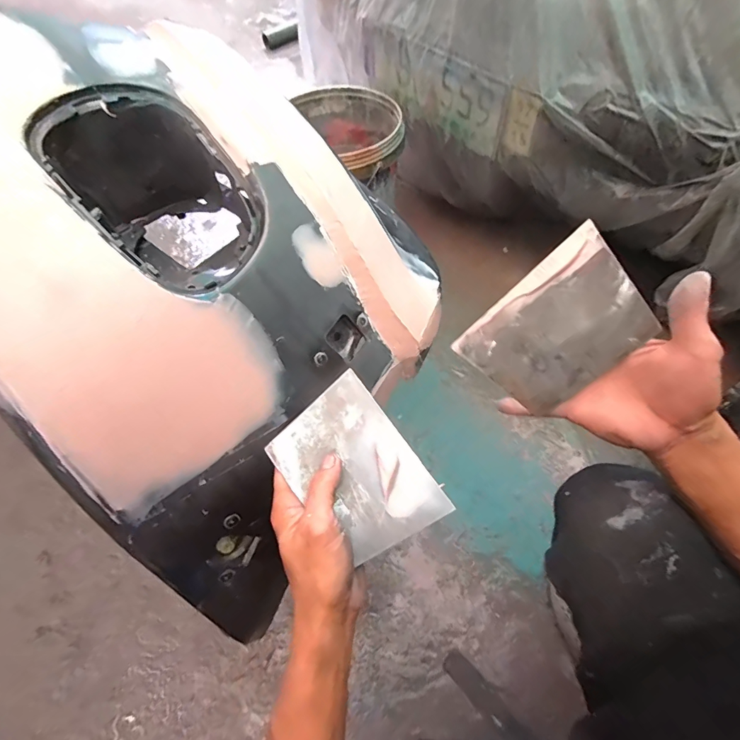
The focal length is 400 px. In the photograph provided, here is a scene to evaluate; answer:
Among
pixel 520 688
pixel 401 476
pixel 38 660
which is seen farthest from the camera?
pixel 38 660

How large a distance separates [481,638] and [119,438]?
62.1 centimetres

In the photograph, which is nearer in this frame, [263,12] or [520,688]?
[520,688]

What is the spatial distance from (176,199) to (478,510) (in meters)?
0.711

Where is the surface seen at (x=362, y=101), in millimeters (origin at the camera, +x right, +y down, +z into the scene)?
(-17, -642, 987)

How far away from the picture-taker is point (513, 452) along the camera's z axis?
0.835m

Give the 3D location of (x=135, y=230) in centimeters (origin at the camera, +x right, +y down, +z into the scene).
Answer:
(-22.5, -13.4, 39.2)

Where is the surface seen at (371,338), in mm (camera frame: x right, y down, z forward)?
(1, -33, 421)

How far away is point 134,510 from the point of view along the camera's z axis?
321 mm

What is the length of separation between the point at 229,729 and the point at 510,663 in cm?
44.2

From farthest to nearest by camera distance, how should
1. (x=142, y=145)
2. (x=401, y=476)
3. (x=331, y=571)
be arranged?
(x=142, y=145) > (x=401, y=476) > (x=331, y=571)

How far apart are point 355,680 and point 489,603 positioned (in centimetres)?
24.4

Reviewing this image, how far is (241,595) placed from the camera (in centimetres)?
40.6

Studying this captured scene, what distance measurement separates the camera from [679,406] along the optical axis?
307 millimetres

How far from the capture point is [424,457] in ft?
2.692

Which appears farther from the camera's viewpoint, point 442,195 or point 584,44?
point 442,195

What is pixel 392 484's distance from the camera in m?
0.329

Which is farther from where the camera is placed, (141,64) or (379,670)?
(379,670)

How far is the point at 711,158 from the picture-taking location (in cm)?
62.8

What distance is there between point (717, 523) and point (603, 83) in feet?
2.295

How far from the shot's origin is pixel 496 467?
82.8cm

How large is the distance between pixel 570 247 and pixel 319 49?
136.6cm

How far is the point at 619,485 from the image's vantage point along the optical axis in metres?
0.373
